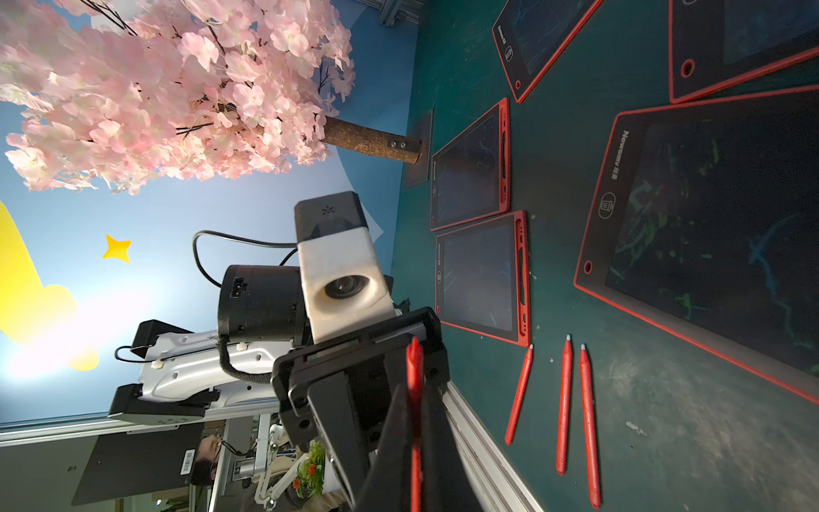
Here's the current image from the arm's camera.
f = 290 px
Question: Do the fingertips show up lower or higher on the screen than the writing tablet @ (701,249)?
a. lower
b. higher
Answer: a. lower

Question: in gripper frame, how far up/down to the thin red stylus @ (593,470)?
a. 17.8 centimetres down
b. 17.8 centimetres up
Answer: a. 17.8 centimetres down

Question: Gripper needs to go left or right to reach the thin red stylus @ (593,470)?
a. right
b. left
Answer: a. right

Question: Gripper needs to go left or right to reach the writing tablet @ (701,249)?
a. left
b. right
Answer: b. right

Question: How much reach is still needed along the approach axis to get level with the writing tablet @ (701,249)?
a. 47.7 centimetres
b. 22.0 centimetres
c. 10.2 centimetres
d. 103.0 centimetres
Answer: c. 10.2 centimetres

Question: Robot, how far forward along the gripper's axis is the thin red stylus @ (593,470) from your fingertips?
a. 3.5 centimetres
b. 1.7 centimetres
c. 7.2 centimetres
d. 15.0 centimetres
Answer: c. 7.2 centimetres

